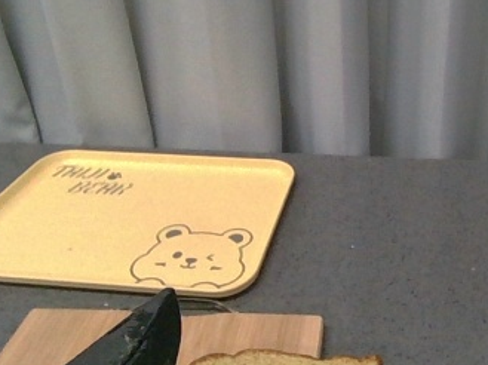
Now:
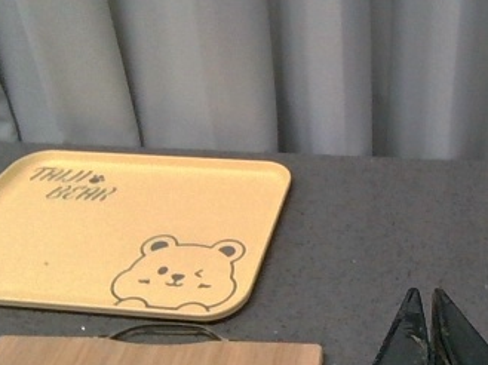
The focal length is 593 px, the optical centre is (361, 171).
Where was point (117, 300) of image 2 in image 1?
[137, 280]
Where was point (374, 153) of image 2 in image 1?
[371, 153]
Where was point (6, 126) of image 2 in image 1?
[29, 129]
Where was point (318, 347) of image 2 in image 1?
[319, 319]
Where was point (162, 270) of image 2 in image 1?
[177, 255]
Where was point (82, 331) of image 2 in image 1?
[105, 306]
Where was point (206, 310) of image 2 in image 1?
[218, 288]
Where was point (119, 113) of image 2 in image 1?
[134, 115]
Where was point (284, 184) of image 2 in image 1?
[287, 180]
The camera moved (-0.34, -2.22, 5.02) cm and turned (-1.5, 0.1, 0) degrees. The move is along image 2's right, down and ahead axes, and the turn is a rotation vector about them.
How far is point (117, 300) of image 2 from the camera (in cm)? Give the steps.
In image 1: (137, 280)
Lens distortion: small
Corrected for the turn = (137, 280) rotated by (1.5, -0.1, 0) degrees = (137, 264)
Disparity in y = 264 - 300 = -36 px
Pixels from centre = 264 - 171 = 93 px
Depth = (focal length × move down - pixels from centre × move ahead) / disparity = (593 × (-2.22) - 93 × 5.02) / (-36) = (-1316.46 - 466.86) / (-36) = -1783.32 / (-36) = 49.5 cm
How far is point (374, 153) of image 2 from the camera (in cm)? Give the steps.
In image 1: (371, 153)
Lens distortion: small
Corrected for the turn = (371, 153) rotated by (1.5, -0.1, 0) degrees = (370, 137)
Disparity in y = 137 - 153 = -16 px
Pixels from centre = 137 - 171 = -34 px
Depth = (focal length × move down - pixels from centre × move ahead) / disparity = (593 × (-2.22) - (-34) × 5.02) / (-16) = (-1316.46 - (-170.68)) / (-16) = -1145.78 / (-16) = 71.6 cm
